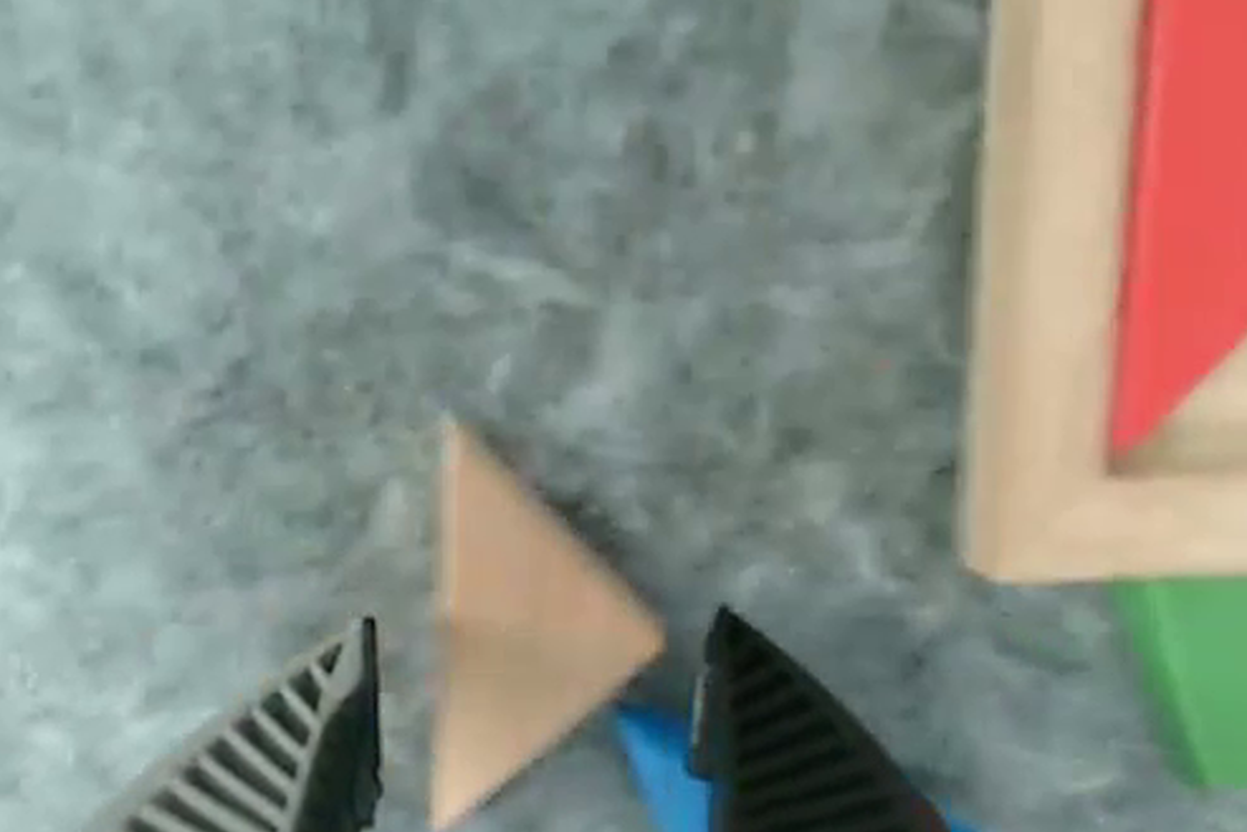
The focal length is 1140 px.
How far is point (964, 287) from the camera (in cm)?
12.3
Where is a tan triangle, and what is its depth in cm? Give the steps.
Location: (512, 590)
Opposite edges: (439, 626), (664, 633)
Apparent span = √((664 - 439)² + (633 - 626)²) = 225 px
True span ≈ 2.5 cm
Distance from the camera = focal length · true span / apparent span = 1140 · 2.5 / 225 = 12.7 cm
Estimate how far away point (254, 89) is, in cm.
11.8
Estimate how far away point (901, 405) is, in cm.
12.6
